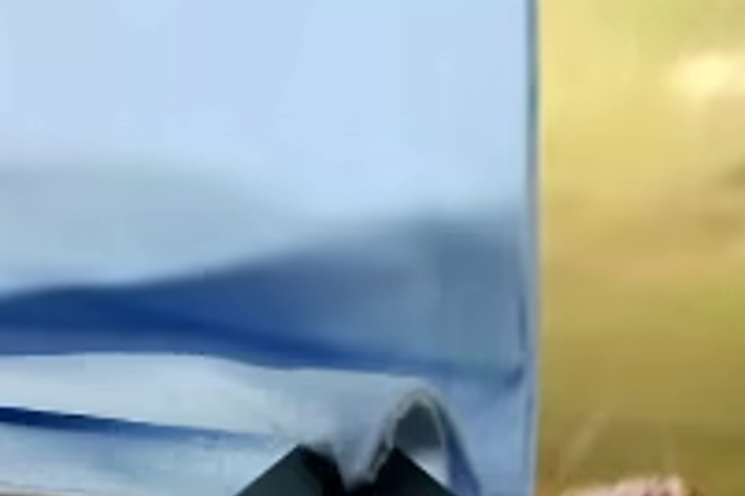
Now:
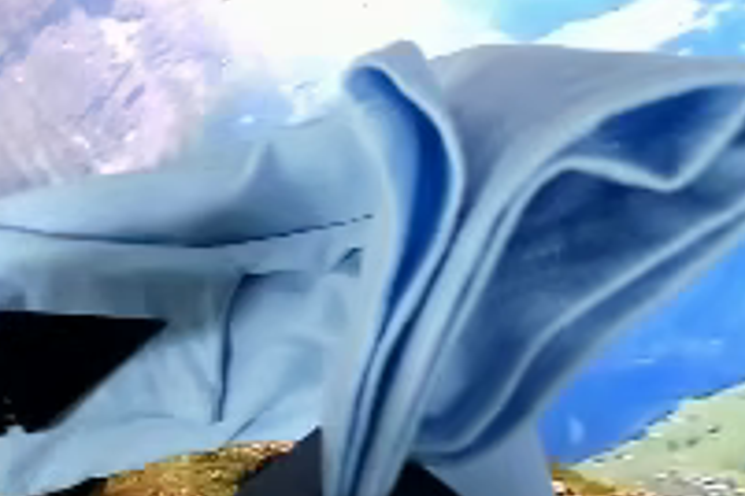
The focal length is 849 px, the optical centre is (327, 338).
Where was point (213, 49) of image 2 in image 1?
out of view
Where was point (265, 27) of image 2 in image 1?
out of view
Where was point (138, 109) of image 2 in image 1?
out of view
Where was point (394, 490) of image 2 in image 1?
on the gripper
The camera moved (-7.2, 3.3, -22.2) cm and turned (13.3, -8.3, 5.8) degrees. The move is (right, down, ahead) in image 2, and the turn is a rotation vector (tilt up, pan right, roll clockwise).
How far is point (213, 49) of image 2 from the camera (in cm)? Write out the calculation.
In image 1: out of view, so can't triangulate
Estimated depth ≈ 48.3 cm
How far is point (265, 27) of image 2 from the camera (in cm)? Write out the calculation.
In image 1: out of view, so can't triangulate
Estimated depth ≈ 47.0 cm
